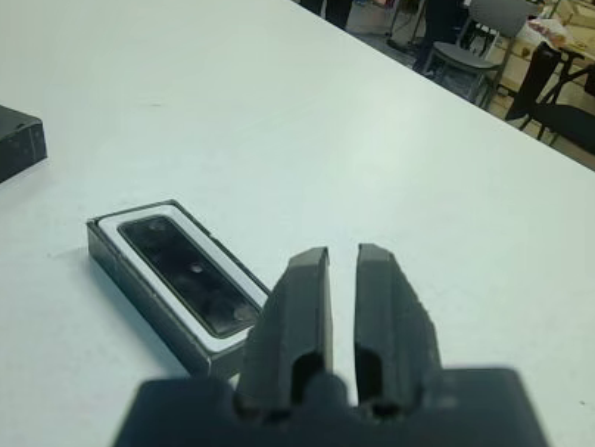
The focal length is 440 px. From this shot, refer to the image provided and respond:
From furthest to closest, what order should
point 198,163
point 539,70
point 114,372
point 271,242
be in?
point 539,70 → point 198,163 → point 271,242 → point 114,372

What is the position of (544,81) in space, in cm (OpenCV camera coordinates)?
(127.0, -72.9, 223.3)

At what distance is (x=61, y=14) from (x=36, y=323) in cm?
45.1

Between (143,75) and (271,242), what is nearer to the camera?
(271,242)

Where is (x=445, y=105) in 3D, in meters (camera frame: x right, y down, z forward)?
(0.210, -0.166, 0.623)

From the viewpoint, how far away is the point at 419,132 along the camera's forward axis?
50.9cm

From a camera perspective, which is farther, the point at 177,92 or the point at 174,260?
the point at 177,92

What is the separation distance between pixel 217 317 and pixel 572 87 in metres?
2.945

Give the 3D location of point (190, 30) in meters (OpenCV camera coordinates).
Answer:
(-0.133, -0.241, 0.599)

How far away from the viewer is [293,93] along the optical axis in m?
0.509

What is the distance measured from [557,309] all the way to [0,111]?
384 millimetres

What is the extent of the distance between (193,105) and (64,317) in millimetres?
264

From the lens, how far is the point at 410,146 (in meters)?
0.468

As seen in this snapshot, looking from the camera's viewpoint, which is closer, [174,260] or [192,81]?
[174,260]

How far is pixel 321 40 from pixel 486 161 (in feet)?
1.213

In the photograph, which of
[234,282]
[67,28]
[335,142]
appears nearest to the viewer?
[234,282]

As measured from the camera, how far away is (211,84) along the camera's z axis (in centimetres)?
47.1

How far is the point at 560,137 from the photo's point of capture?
7.794 feet

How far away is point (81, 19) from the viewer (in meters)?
0.529

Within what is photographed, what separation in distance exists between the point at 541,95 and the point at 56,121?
8.698ft

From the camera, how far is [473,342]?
0.246 meters

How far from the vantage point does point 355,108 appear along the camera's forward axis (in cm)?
52.0

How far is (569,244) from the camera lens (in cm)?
37.5
